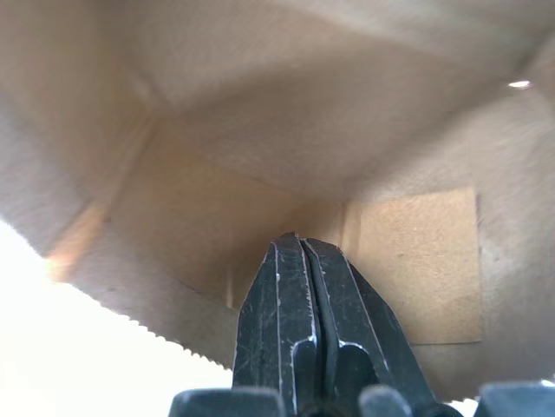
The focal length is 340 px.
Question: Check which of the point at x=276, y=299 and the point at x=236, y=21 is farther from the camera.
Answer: The point at x=236, y=21.

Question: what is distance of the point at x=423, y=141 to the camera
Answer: Around 4.1 inches.

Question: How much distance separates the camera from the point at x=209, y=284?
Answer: Around 3.8 inches.

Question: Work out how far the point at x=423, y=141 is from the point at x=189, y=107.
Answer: Around 2.9 inches.

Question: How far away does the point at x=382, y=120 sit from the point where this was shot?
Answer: Around 4.2 inches.

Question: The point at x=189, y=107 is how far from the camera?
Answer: Around 4.2 inches.

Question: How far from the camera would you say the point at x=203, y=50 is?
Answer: Around 4.1 inches.

